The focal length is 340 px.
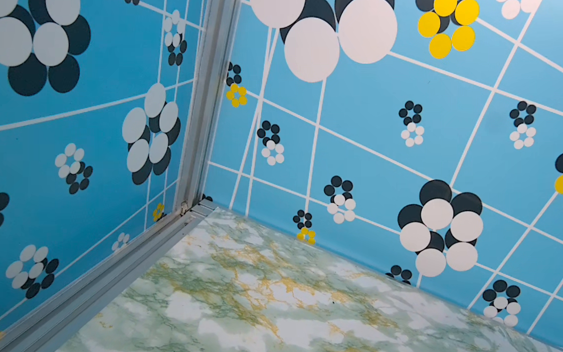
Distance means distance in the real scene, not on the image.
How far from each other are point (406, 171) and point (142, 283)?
0.439m

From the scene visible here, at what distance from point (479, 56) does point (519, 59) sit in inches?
2.28

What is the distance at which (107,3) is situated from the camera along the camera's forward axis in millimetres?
375

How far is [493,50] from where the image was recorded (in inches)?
19.45

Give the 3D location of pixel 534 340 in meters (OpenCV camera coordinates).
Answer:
(0.445, 0.271, 0.534)

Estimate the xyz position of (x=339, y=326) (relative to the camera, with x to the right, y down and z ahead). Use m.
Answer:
(0.083, 0.196, 0.452)

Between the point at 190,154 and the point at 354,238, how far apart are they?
337 millimetres

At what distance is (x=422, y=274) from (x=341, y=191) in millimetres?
217

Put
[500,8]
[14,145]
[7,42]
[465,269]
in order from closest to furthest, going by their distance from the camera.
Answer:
[7,42], [14,145], [500,8], [465,269]

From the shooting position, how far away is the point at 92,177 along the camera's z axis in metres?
0.439

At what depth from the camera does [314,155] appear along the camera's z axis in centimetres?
61.2

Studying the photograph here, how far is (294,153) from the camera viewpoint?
62.0cm

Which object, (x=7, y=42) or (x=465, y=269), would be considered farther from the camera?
(x=465, y=269)

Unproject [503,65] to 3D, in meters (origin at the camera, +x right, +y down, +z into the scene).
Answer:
(0.342, -0.158, 0.495)

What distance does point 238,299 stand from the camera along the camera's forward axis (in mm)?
449

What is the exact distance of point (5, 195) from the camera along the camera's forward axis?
0.339m

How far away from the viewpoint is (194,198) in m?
0.676

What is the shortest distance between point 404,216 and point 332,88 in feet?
0.820

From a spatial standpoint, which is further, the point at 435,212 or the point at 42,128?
the point at 435,212

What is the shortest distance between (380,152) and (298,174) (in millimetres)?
153

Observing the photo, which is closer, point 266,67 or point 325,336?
point 325,336

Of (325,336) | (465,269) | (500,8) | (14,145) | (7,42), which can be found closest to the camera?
(7,42)

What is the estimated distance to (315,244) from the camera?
65.6cm
